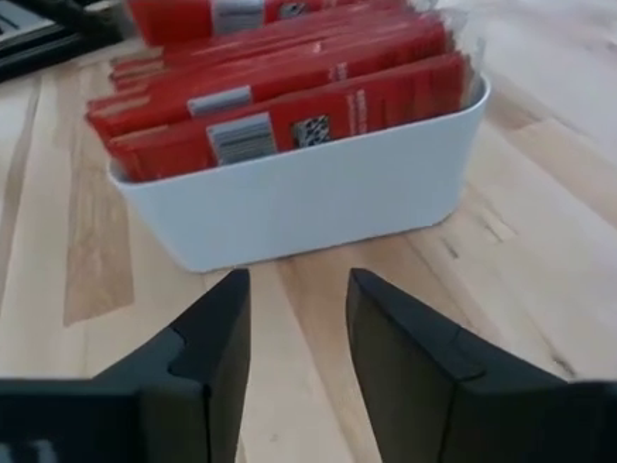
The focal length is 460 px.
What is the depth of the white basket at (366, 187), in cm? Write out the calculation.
True span ~ 17.2 cm
Edges: (149, 226), (469, 149)
Span in the image = sqrt((469 - 149)**2 + (226 - 149)**2) = 329 px
Distance = focal length * true span / span in the image = 460 * 17.2 / 329 = 24.0 cm
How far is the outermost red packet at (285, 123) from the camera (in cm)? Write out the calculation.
True span ~ 16.9 cm
Edges: (119, 165), (471, 77)
Span in the image = sqrt((471 - 119)**2 + (165 - 77)**2) = 363 px
Distance = focal length * true span / span in the image = 460 * 16.9 / 363 = 21.4 cm
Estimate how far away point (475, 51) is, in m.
0.390
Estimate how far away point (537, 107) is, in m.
0.326
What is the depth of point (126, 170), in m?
0.222
